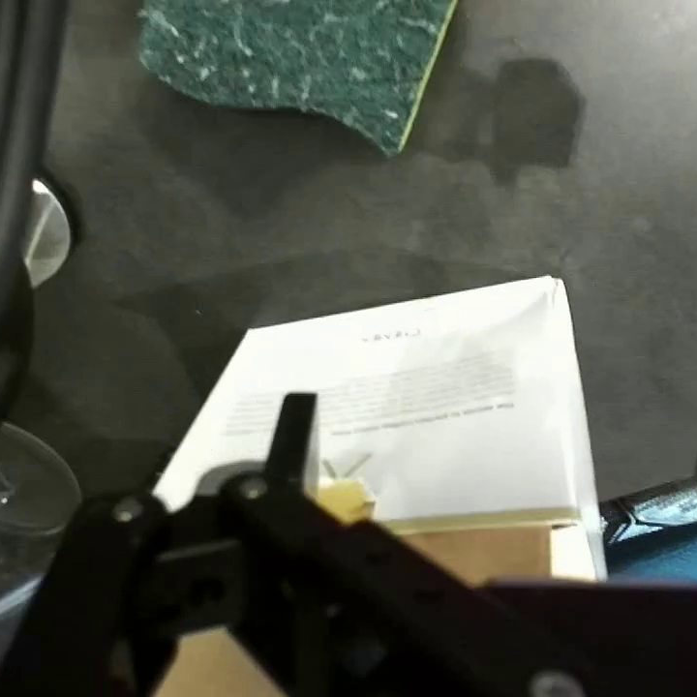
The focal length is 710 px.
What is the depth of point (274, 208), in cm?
33.3
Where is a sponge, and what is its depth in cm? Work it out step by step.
Location: (323, 56)
Edge pixels: (160, 77), (427, 77)
Size in pixels = 427 − 160 = 267 px
True size ≈ 10.4 cm
Depth = focal length × true size ÷ size in pixels = 710 × 10.4 ÷ 267 = 27.7 cm
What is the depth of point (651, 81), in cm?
27.6
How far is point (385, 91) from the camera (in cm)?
26.9
